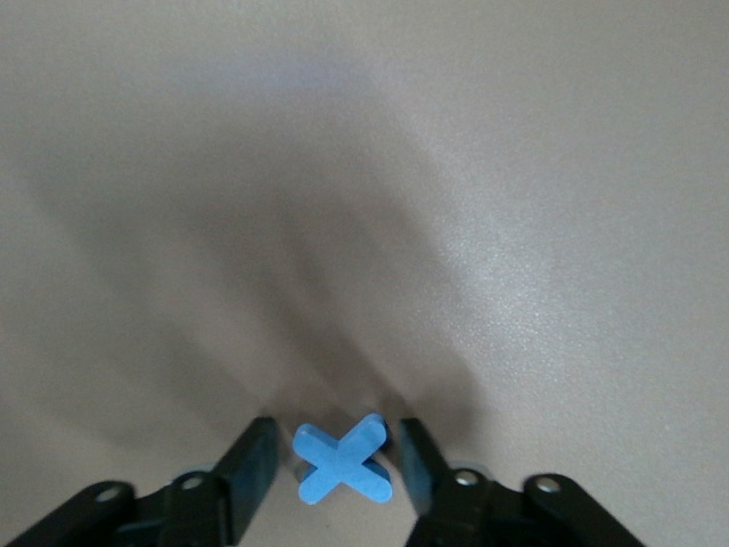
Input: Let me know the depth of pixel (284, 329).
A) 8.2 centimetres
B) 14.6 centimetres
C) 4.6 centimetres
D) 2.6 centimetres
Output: B
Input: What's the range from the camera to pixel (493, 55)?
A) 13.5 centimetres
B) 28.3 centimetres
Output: A
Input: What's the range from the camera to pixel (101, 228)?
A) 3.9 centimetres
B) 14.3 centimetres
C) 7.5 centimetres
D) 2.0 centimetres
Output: B
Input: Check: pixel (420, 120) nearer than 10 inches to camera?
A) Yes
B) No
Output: A
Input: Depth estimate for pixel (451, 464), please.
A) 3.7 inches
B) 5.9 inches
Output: B
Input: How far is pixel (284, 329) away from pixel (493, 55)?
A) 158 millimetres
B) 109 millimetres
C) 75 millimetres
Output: B
